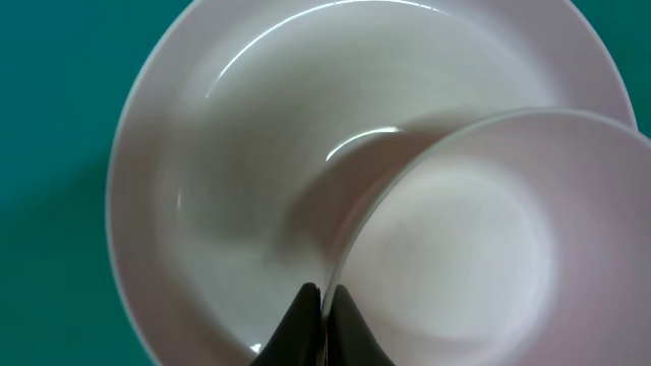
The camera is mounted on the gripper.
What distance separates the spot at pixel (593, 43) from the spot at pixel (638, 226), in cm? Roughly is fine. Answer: 7 cm.
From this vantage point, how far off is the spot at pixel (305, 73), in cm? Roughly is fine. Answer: 12 cm.
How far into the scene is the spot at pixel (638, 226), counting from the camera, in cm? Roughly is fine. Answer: 11 cm.
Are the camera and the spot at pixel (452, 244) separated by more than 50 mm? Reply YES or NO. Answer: YES.
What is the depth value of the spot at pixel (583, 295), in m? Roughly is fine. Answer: 0.12 m.
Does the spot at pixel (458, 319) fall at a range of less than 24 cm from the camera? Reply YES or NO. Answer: YES.
